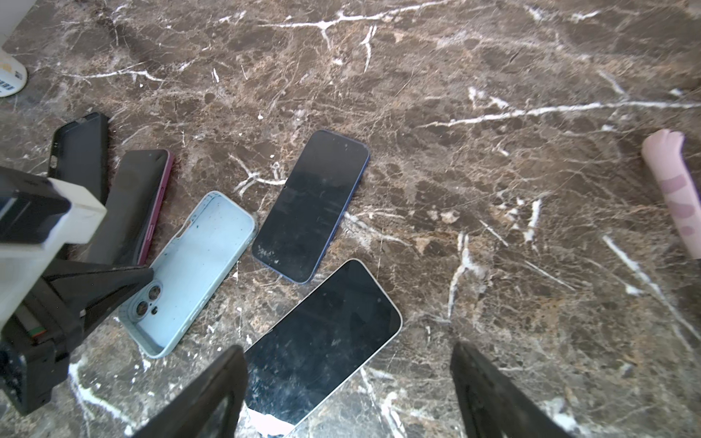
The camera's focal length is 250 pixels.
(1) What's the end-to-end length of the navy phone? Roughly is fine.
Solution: ~148 mm
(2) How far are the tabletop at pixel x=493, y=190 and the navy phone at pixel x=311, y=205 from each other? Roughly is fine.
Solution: ~175 mm
